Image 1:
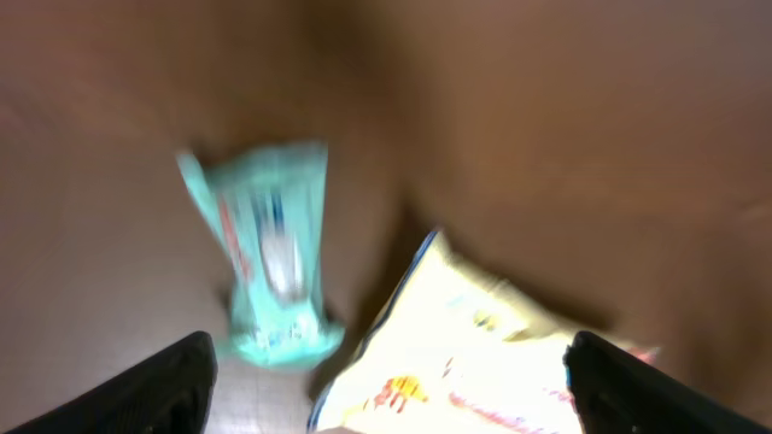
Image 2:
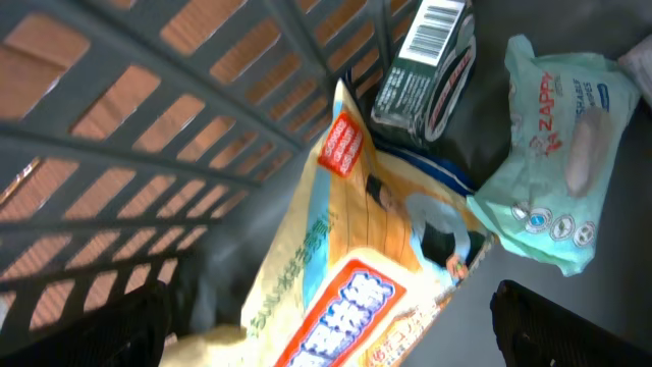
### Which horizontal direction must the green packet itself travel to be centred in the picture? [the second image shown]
left

